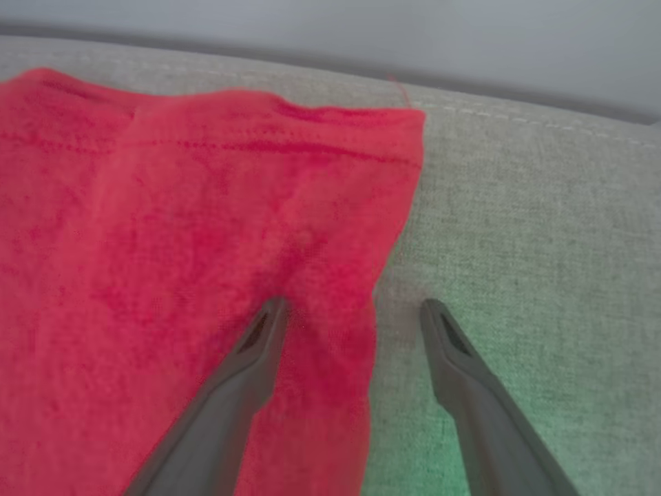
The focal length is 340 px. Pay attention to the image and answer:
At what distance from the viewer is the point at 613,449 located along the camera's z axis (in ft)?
0.361

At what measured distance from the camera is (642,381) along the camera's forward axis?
0.112 meters

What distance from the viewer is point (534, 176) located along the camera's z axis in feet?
0.423

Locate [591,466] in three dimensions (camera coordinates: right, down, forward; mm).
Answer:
(89, 75, 109)

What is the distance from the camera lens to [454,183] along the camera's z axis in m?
0.135

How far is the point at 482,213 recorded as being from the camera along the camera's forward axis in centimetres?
12.9

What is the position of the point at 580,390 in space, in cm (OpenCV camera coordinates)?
(8.7, 5.0, 11.2)

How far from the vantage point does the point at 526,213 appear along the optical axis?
12.7 cm

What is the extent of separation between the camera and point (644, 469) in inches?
4.31

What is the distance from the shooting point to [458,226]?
12.8cm

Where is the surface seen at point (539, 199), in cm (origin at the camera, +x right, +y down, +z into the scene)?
(8.1, -1.9, 12.7)

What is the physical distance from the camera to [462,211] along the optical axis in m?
0.130
